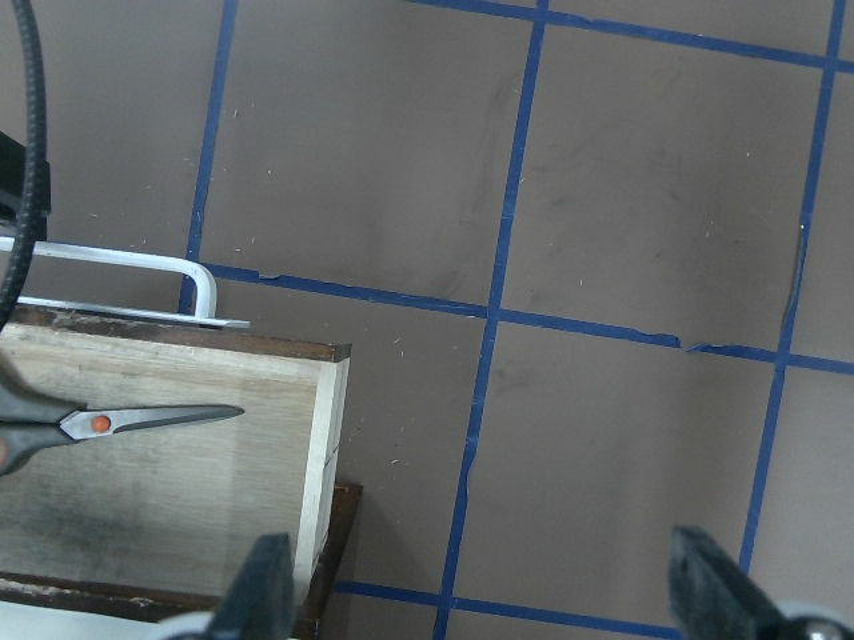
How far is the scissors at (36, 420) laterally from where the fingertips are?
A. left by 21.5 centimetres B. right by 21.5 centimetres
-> A. left by 21.5 centimetres
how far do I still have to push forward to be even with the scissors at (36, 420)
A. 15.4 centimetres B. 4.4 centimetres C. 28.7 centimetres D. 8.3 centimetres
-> A. 15.4 centimetres
